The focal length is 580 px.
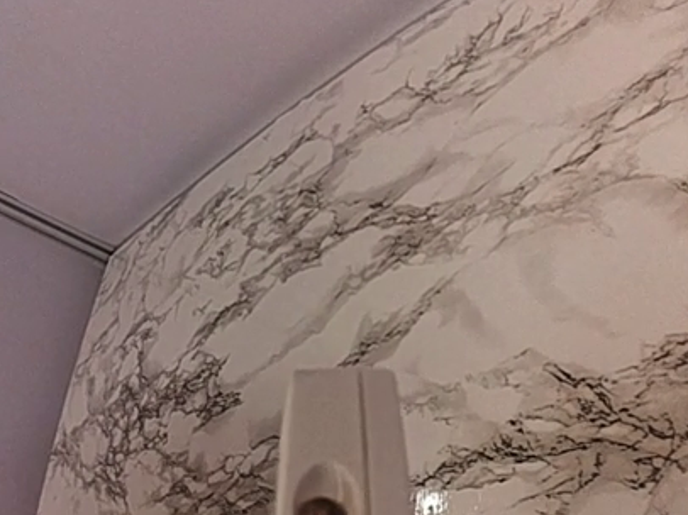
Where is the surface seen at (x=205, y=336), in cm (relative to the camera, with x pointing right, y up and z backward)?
(-12.8, -7.3, -52.9)

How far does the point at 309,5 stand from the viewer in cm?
53.1

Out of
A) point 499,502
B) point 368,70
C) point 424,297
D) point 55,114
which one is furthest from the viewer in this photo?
point 55,114

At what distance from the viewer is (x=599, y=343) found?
0.236 metres

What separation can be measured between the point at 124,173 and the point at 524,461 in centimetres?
73.9

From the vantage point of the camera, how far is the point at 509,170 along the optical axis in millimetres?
326

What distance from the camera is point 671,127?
25.0cm

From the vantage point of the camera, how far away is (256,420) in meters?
0.404

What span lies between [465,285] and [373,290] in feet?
0.246

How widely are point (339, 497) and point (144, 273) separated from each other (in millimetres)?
751

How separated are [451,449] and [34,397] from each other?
83.5 centimetres

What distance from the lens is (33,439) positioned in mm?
837

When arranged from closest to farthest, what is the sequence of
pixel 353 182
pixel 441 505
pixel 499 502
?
1. pixel 499 502
2. pixel 441 505
3. pixel 353 182

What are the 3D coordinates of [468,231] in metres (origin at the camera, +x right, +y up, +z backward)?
(0.071, 0.015, -0.329)

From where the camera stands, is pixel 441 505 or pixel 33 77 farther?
pixel 33 77

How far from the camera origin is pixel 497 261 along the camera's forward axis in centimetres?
30.2

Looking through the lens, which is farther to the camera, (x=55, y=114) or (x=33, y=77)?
(x=55, y=114)

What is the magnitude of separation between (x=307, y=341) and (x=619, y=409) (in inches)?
9.12

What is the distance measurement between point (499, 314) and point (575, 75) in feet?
0.494

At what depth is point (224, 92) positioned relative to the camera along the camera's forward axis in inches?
25.53

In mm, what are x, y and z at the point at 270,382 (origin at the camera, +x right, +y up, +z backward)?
(-53, -90, -413)

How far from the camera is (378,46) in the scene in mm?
525

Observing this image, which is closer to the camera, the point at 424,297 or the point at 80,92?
the point at 424,297
